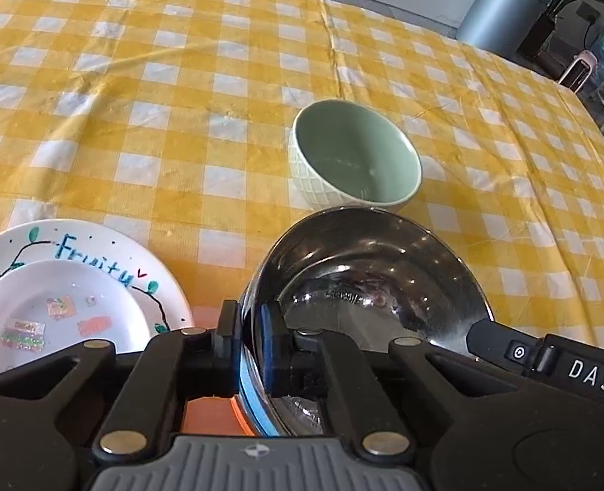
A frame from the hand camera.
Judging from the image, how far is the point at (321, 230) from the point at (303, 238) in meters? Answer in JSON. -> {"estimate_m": 0.009}
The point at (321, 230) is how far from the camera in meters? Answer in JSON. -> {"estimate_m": 0.186}
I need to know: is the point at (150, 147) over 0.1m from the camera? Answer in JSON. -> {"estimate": true}
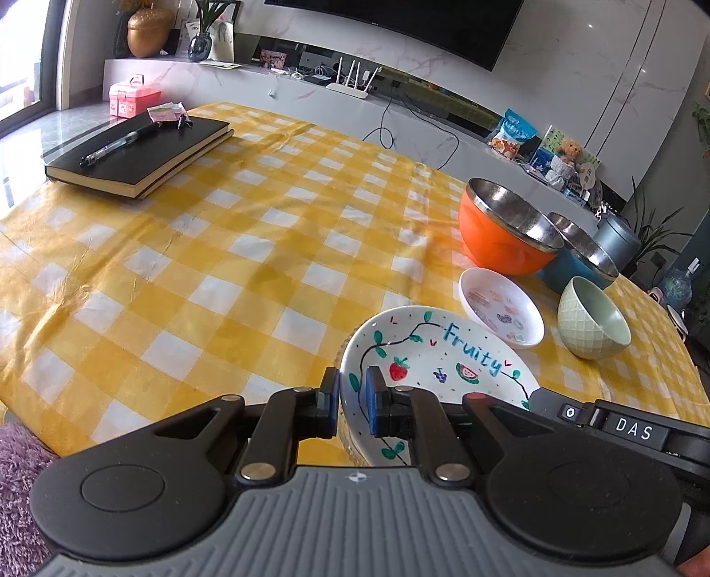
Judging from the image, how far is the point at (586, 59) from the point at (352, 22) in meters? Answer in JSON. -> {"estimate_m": 1.288}
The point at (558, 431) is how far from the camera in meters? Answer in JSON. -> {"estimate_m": 0.067}
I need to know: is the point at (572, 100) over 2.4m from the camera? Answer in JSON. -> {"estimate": false}
